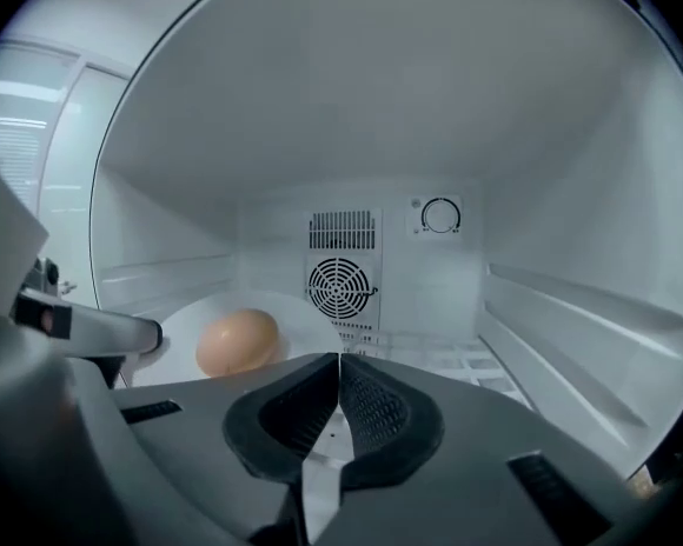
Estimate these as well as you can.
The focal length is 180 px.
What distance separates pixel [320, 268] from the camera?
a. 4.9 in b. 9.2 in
b
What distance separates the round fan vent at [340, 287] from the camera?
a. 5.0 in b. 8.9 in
b
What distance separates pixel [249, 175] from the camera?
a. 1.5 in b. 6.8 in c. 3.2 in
b
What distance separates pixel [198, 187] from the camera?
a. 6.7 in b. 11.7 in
a
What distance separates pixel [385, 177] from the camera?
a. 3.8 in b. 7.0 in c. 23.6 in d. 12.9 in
b
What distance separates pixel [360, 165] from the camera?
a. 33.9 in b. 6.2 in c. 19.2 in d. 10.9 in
b
